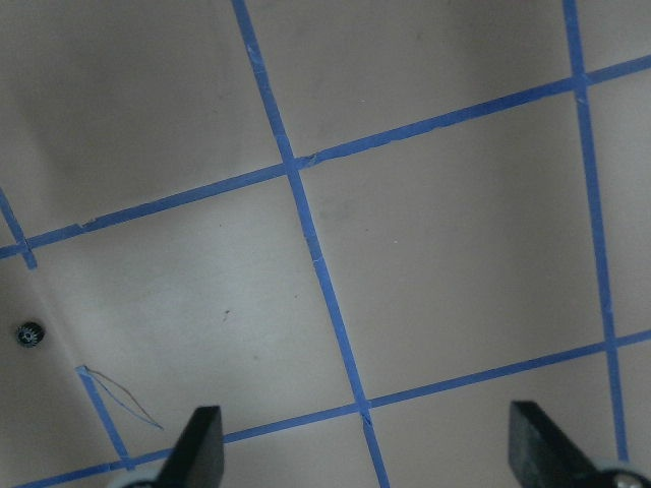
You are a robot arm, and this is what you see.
fingertip-to-small black toothed gear lateral offset	left: 29 cm
approach-axis distance from fingertips to the small black toothed gear	27 cm
